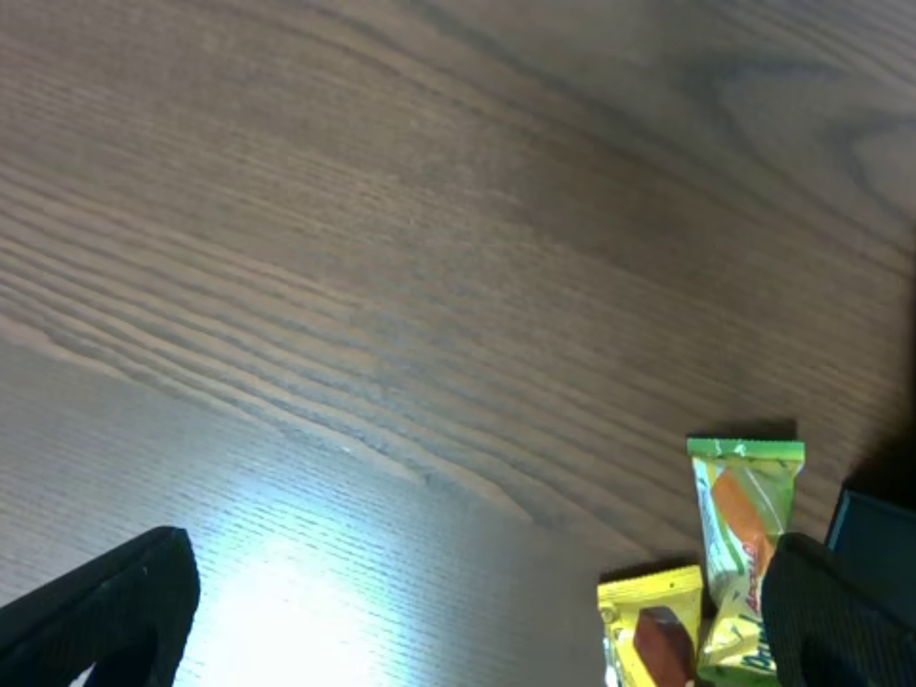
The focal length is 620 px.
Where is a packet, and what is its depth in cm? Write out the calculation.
Pixel: (647, 603)
Opposite edges: (605, 625), (699, 625)
Size in the image = 699 - 605 = 94 px
Physical size ≈ 4.6 cm
Depth = focal length × physical size / size in the image = 620 × 4.6 / 94 = 30.3 cm
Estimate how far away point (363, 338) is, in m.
0.32
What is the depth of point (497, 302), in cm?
32.6
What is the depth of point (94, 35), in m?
0.32
